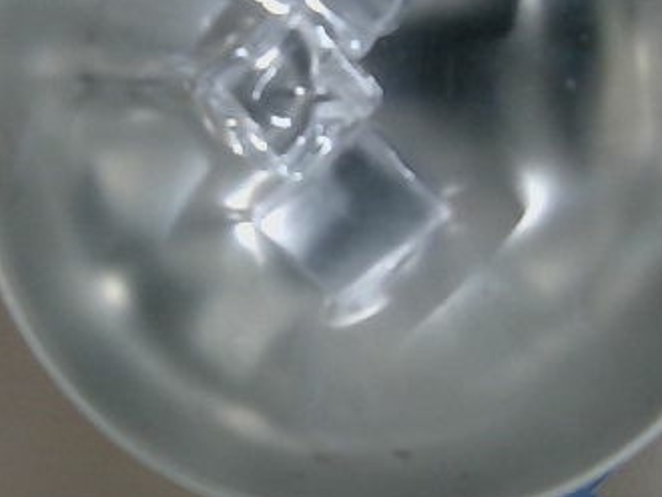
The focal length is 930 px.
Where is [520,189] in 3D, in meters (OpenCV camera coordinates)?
(0.030, -0.009, 0.148)

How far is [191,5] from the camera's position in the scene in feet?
0.510

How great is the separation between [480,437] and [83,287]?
0.192ft

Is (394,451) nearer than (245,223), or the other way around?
(394,451)

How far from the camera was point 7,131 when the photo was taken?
130 millimetres

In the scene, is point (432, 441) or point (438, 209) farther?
point (438, 209)

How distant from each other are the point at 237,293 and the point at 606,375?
55mm

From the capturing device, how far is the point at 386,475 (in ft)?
0.390

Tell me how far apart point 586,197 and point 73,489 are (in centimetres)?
23.1

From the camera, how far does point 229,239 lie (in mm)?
148

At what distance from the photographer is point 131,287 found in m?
0.134

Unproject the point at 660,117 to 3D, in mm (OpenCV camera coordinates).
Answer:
(51, -20, 146)

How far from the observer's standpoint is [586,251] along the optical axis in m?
0.142

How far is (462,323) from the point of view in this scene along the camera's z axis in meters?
0.140

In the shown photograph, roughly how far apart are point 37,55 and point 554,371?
9.1 centimetres

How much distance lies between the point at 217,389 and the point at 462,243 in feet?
0.147

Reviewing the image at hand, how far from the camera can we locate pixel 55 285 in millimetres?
123

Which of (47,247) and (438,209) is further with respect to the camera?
(438,209)

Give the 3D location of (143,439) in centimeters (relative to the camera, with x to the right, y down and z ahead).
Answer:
(-2.4, 2.4, 11.6)

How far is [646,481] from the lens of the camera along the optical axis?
0.363 m

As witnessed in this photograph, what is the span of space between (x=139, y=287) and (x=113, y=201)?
1.4cm
